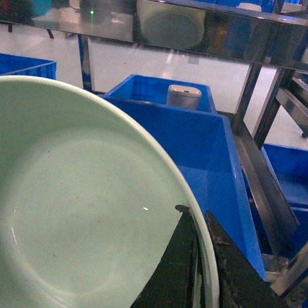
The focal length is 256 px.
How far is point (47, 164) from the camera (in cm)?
11.4
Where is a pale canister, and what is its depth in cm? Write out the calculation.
Position in the image: (183, 98)
Edges: (168, 94), (199, 99)
Size in the image = √((199 - 168)² + (99 - 94)²) = 31 px
Actual size ≈ 12.5 cm
Depth = focal length × actual size / size in the image = 256 × 12.5 / 31 = 103.2 cm
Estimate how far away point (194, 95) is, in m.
0.98
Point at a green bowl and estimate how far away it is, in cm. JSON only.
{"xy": [66, 205], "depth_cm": 11.7}
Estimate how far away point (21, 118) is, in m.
0.09
